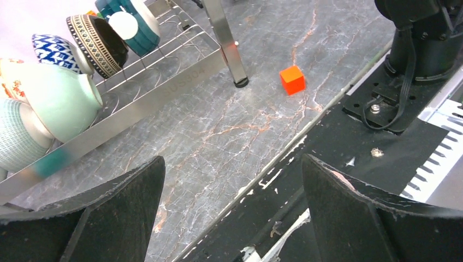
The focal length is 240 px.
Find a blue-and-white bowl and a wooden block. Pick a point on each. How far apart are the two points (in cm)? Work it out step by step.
Blue-and-white bowl: pixel (57, 52), depth ≈ 37.1 cm
Wooden block: pixel (291, 76), depth ≈ 31.3 cm
Gap across the image ≈ 36.2 cm
Depth gap = 37.1 − 31.3 = 5.8 cm
Total distance = √(gap across the image² + depth gap²) = √(36.2² + 5.8²) = 36.7 cm
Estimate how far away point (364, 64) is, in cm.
31.8
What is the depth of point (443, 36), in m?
0.213
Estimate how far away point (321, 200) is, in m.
0.114
